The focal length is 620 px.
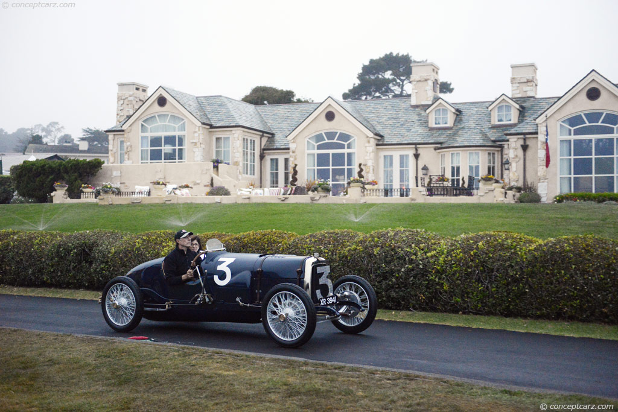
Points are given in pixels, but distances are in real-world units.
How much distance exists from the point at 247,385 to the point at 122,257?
760cm

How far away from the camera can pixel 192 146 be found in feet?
122

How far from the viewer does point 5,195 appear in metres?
37.2

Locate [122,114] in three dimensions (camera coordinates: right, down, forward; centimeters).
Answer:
(-1344, -662, 4456)

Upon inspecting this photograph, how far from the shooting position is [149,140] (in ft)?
126

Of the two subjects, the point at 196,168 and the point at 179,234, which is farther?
the point at 196,168

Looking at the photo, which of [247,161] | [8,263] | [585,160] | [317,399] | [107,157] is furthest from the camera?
[107,157]

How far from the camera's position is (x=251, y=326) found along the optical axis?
32.4 feet

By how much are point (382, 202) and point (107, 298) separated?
61.3ft

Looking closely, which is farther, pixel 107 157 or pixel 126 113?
pixel 107 157

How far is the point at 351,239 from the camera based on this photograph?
1161 cm

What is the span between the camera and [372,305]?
29.2 feet

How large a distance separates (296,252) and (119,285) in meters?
3.56

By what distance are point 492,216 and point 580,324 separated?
11.6m

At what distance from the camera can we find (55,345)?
796cm

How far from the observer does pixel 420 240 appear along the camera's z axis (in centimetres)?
1104

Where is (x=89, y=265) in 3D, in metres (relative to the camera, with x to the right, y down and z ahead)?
(-4.80, 1.29, 13.52)

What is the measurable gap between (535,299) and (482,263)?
0.99 m

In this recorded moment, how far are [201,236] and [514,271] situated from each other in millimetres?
6583

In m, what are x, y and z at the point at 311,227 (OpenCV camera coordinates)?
(0.09, 0.69, 20.09)

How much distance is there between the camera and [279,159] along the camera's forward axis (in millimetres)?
39625

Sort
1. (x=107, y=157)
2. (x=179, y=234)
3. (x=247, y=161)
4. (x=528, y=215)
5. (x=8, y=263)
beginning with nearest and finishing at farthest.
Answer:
(x=179, y=234) → (x=8, y=263) → (x=528, y=215) → (x=247, y=161) → (x=107, y=157)

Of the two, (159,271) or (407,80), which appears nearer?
(159,271)
